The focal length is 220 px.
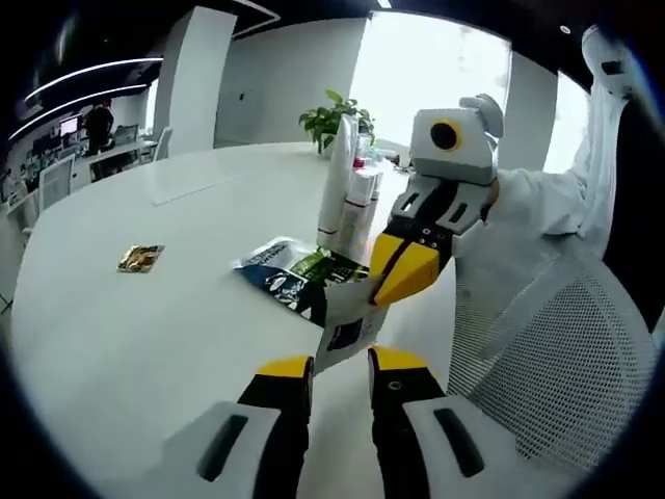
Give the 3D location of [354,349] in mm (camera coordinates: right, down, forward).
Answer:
(13, 70, 142)

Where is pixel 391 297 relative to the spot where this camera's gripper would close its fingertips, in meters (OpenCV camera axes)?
(0.035, -0.021, 0.002)

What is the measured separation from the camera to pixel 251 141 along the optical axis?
2.894 m

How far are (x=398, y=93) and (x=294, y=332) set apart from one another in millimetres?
2669

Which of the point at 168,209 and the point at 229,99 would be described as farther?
the point at 229,99

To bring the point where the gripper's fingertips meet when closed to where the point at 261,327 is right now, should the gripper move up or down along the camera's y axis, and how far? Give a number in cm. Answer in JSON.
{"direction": "down", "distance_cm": 2.4}

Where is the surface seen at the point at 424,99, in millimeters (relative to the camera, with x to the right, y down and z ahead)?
(982, -1672, 1893)

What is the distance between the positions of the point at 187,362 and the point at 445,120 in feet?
0.943

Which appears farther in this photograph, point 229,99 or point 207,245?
point 229,99

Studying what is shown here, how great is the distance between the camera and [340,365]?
173mm

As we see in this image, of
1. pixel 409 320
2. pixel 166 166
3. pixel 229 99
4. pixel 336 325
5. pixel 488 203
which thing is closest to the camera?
pixel 336 325

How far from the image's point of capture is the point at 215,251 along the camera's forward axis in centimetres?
27.1

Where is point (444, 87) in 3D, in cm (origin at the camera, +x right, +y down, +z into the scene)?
(119.8, -179.3, 173.4)

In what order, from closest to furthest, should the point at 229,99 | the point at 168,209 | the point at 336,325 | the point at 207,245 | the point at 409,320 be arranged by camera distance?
the point at 336,325, the point at 409,320, the point at 207,245, the point at 168,209, the point at 229,99

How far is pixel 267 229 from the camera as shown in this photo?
0.345 m

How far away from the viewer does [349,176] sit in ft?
0.867

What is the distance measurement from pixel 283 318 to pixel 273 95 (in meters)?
3.291

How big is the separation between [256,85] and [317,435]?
12.148 ft

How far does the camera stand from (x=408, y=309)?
0.247 metres

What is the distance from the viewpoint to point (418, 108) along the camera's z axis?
1.972m

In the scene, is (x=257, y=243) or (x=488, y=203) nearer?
(x=488, y=203)

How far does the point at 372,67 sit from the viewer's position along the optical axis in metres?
1.911

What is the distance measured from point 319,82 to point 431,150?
9.495 ft

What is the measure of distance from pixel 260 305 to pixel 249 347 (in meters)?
0.053

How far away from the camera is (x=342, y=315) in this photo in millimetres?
114

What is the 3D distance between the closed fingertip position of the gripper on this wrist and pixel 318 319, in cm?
9.0

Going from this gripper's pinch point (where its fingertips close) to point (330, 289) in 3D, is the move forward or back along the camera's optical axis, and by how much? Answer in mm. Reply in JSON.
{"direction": "back", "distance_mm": 20}
